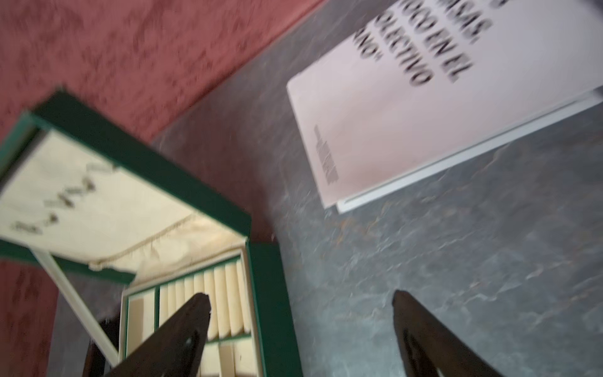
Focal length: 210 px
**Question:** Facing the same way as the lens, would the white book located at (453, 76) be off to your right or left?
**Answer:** right

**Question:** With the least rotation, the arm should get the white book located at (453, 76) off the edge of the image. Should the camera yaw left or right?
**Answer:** left

